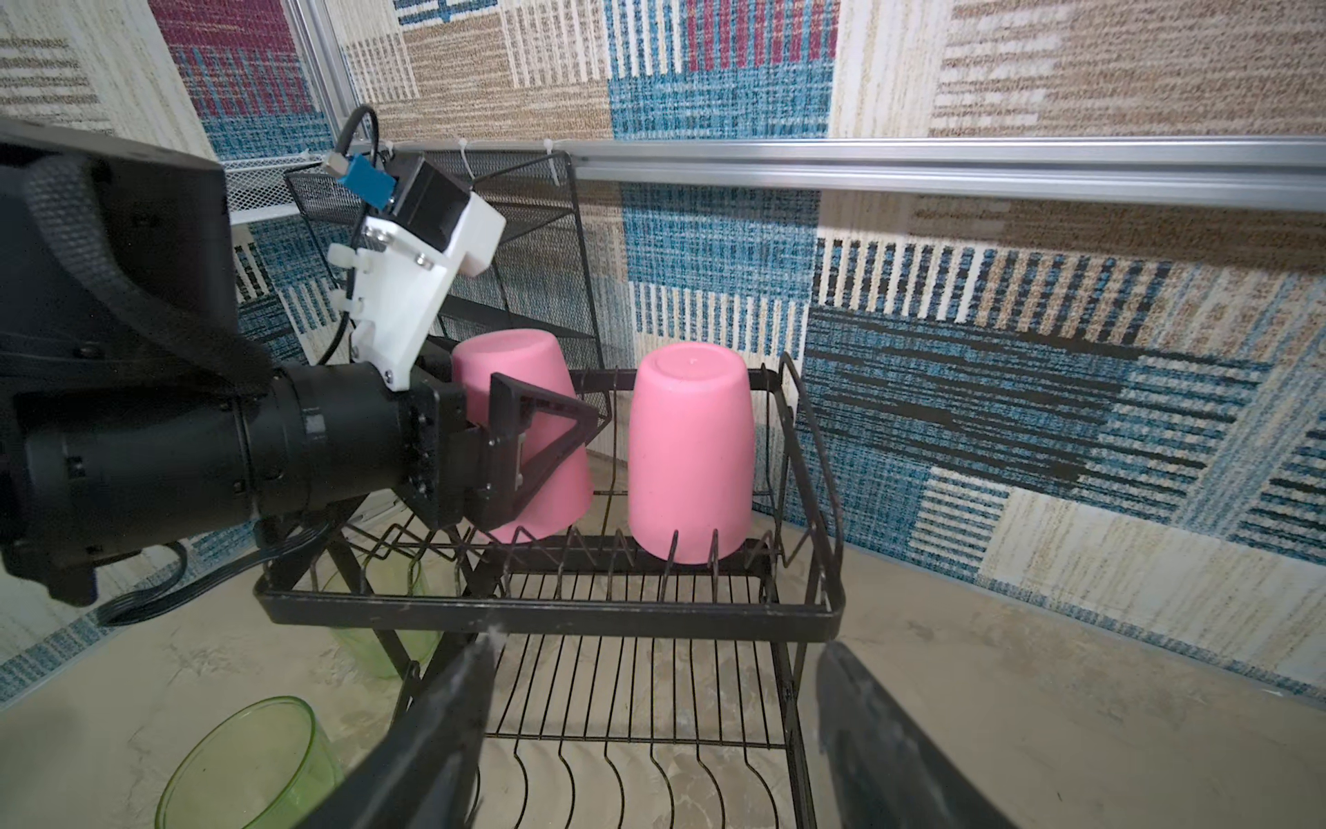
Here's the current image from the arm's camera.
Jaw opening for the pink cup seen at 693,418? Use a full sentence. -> Measured across, the pink cup seen at 693,418 comes to 6.9 cm.
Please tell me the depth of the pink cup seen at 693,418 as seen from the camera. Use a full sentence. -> The estimated depth of the pink cup seen at 693,418 from the camera is 23.5 cm.
